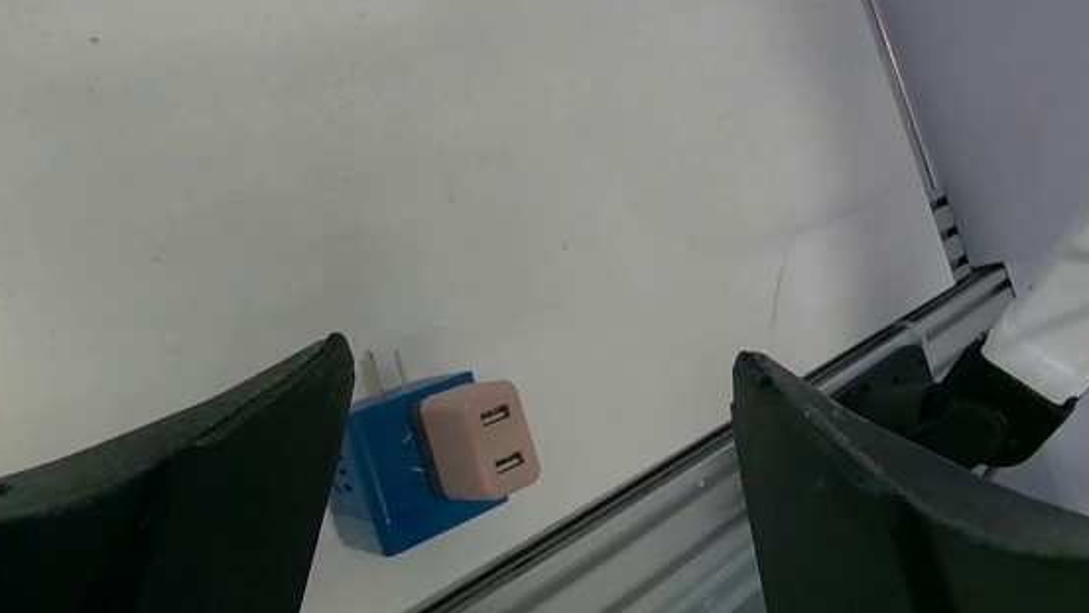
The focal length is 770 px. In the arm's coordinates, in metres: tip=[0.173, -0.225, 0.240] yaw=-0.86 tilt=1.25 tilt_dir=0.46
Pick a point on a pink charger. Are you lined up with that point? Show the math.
Pink charger: at (473, 440)
Spot straight below the gripper: (241, 429)
Error right in the image ≈ 0.056 m
Error up in the image ≈ -0.006 m
Image right, in the arm's axes = (cos(yaw), sin(yaw)) = (cos(-0.86), sin(-0.86)) = (0.652, -0.758)
Image up, in the arm's axes = (-sin(yaw), cos(yaw)) = (0.758, 0.652)
Move = error right × image right + error up × image up = 0.056 × (0.652, -0.758) + (-0.006) × (0.758, 0.652) = (0.032, -0.046) m
New position = tip + move = (0.173, -0.225) + (0.032, -0.046) = (0.205, -0.271) m
Distance to move = √(0.032² + (-0.046)²) = 0.056 m
Lined up (within 0.02 m)? 0.056 ≥ 0.02, so no
